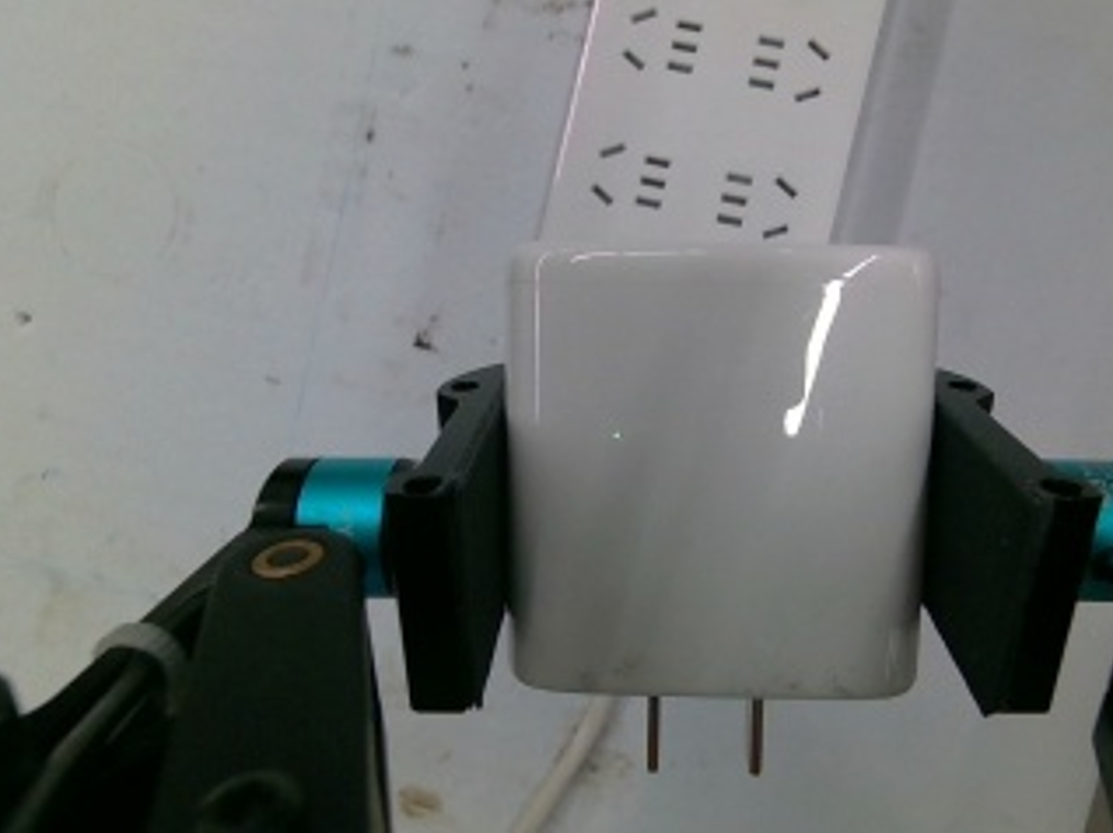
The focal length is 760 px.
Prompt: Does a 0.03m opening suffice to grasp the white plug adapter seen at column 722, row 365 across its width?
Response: nope

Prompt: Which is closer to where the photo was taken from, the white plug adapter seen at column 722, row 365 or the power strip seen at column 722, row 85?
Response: The white plug adapter is nearer the lens.

